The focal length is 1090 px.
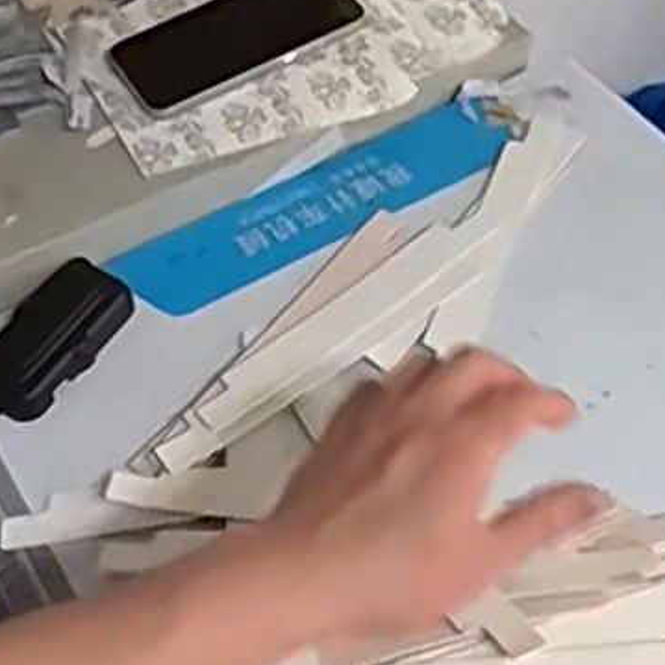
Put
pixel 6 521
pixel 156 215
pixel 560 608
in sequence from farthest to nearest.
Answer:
pixel 156 215 → pixel 6 521 → pixel 560 608

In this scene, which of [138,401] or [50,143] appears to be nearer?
[138,401]

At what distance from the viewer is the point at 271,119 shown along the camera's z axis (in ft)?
2.310

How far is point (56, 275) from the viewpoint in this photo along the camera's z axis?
2.123 feet

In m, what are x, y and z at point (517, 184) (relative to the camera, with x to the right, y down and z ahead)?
(0.117, -0.093, 0.712)

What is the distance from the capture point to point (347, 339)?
636 mm

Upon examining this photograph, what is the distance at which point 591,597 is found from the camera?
0.519 m

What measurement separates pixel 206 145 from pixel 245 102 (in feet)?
0.135

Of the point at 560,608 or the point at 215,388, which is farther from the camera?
the point at 215,388

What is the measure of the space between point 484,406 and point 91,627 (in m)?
0.190

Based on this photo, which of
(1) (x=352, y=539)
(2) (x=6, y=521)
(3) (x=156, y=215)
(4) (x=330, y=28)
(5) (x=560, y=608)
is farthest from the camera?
(4) (x=330, y=28)

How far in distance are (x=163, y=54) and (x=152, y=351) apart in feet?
0.716

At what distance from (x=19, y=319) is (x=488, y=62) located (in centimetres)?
36.3

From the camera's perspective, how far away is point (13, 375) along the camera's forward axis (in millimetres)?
601

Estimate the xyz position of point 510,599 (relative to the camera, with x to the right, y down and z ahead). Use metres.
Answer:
(0.085, 0.128, 0.517)

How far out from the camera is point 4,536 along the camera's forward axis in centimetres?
55.9

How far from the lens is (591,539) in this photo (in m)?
0.551

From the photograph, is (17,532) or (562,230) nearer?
(17,532)

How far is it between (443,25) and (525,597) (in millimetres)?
414

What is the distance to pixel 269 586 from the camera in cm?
40.8

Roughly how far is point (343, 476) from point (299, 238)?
28.5 centimetres

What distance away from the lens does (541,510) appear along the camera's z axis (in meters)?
0.449

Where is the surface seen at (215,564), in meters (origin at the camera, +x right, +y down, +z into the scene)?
(-0.045, 0.090, 0.414)
